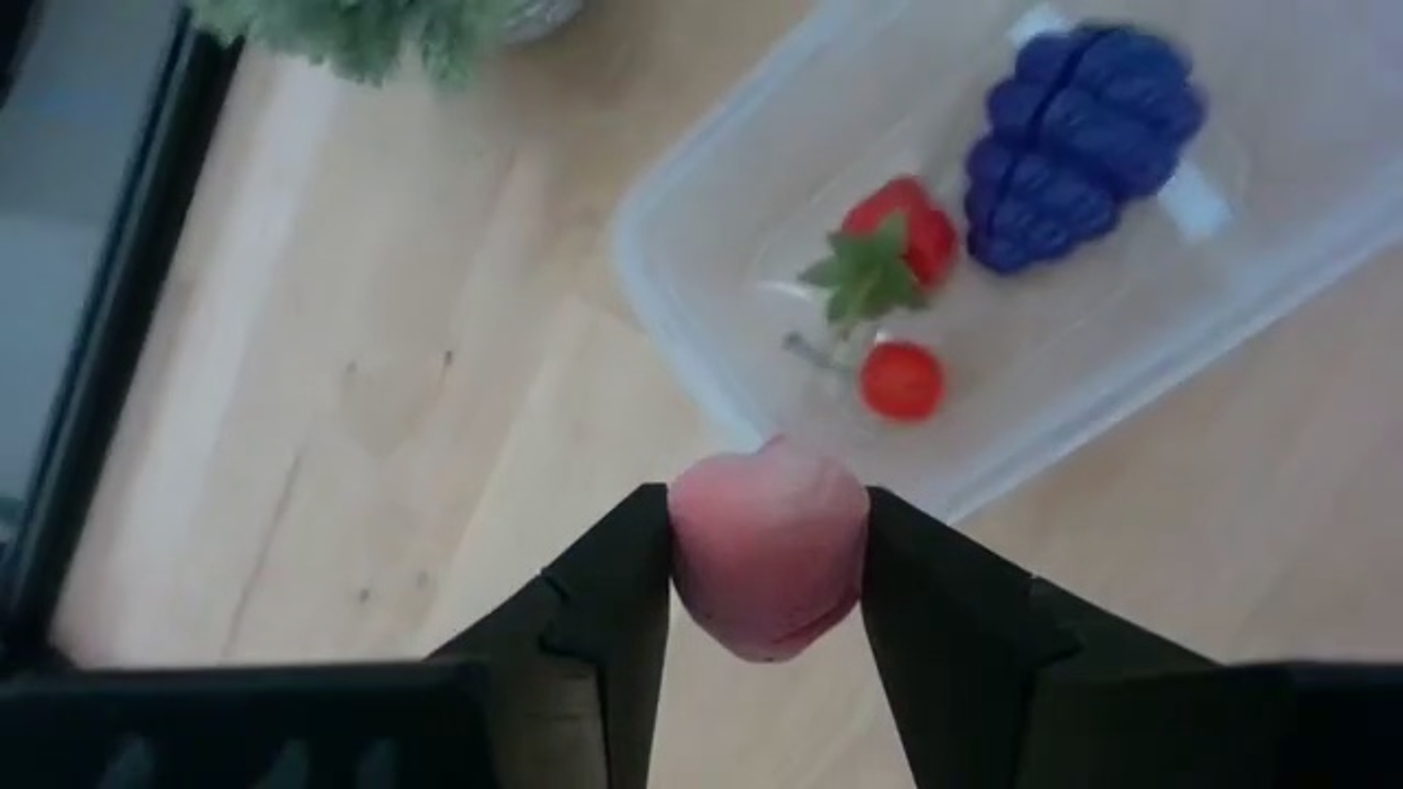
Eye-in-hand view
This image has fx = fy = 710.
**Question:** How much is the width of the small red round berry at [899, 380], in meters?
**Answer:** ~0.024 meters

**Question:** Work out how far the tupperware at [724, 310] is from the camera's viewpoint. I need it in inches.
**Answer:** ~9.7 inches

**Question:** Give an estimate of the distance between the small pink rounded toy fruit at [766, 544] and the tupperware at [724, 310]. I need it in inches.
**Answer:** ~6.3 inches

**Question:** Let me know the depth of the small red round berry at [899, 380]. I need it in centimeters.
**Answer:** ~20.4 centimeters

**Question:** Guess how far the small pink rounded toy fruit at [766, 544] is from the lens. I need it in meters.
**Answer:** ~0.093 meters

